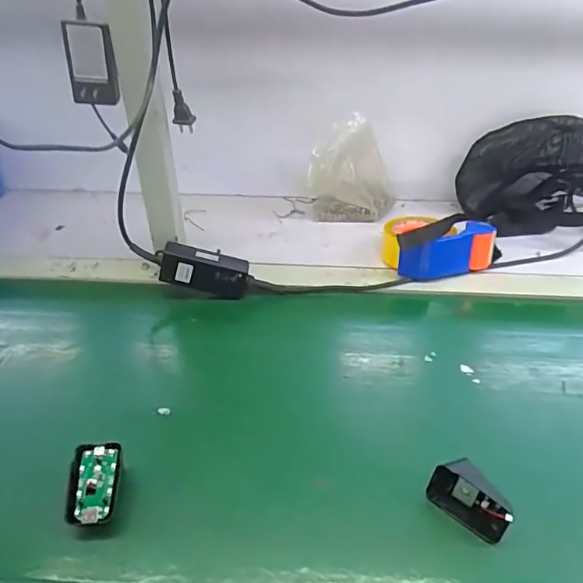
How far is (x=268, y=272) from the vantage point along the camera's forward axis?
0.687 m

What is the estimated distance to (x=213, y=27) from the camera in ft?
2.569

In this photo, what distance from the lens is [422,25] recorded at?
0.899 m

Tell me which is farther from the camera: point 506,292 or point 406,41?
point 406,41

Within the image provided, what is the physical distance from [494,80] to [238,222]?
1.863 ft

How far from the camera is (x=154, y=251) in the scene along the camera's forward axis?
0.674 meters

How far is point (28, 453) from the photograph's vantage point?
0.683m

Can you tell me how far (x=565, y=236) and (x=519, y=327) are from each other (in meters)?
0.268

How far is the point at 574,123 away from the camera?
0.757 metres

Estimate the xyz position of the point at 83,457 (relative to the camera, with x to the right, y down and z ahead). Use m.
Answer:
(-0.188, 0.150, 0.440)

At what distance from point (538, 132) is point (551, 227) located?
16.3cm

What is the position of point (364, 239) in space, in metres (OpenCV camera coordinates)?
(0.122, -0.087, 0.815)

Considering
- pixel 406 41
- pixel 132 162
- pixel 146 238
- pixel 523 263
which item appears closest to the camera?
pixel 132 162

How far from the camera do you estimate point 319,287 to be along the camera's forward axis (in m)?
0.708

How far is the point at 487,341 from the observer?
24.36 inches

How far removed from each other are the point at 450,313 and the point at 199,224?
442 millimetres

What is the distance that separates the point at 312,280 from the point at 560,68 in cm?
65.6

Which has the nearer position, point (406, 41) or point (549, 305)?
point (549, 305)

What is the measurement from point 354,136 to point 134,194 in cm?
36.8

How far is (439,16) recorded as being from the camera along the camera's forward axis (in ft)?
2.937

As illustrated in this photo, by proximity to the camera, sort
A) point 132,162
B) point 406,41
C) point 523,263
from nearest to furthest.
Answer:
point 132,162 < point 523,263 < point 406,41

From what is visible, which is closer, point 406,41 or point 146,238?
point 146,238

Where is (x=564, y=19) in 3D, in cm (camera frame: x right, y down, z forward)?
(48.9, -48.6, 87.1)
